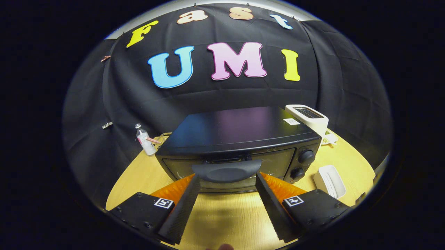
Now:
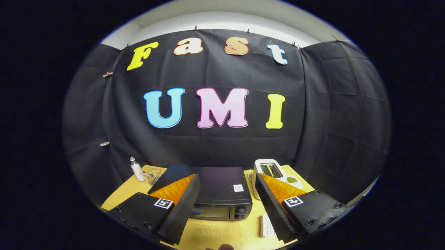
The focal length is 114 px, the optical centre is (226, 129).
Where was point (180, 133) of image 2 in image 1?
[192, 91]
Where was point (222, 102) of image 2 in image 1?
[237, 53]
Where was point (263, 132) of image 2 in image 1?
[282, 83]
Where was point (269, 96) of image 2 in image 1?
[282, 50]
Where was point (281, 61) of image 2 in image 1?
[286, 27]
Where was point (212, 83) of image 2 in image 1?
[223, 38]
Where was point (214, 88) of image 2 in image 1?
[226, 43]
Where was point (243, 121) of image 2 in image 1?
[262, 70]
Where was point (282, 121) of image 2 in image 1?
[299, 74]
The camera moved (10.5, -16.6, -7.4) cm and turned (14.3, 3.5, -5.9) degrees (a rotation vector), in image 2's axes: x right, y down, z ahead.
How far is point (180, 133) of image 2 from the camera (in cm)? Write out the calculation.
In image 1: (192, 91)
Lens distortion: too large to triangulate
Estimated depth ≈ 76.5 cm
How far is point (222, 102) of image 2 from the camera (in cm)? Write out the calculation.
In image 1: (237, 53)
Lens distortion: too large to triangulate
Estimated depth ≈ 77.4 cm
